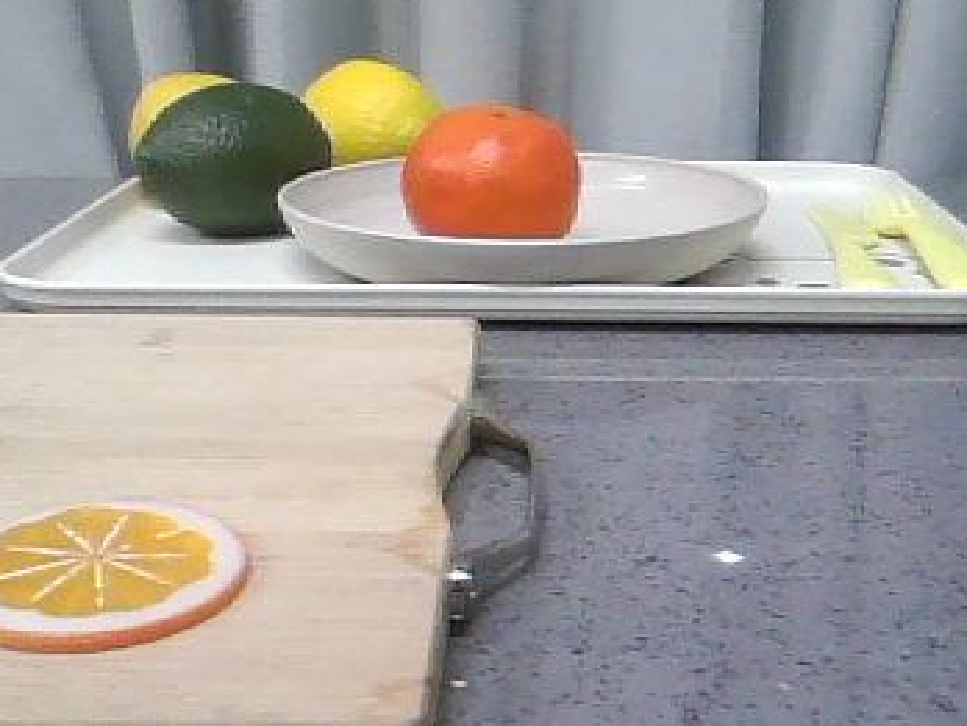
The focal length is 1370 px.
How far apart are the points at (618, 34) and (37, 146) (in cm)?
32.5
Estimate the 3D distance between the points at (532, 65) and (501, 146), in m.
0.33
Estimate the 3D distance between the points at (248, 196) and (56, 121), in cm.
22.8
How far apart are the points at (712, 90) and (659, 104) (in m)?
0.03
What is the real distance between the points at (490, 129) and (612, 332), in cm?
9.8
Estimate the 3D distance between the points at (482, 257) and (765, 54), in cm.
39.3
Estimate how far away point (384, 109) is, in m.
0.64
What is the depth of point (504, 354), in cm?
48.3
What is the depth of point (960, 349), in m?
0.48
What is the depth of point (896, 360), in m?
0.48
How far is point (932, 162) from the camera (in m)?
0.76
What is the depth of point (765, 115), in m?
0.79
